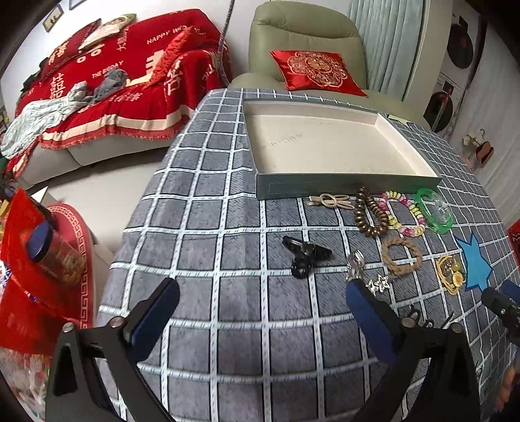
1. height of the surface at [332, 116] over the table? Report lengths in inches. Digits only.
0.0
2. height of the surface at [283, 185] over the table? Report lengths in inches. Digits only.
0.8
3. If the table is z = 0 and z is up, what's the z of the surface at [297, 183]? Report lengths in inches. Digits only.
0.9
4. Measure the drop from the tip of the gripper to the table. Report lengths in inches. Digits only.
1.1
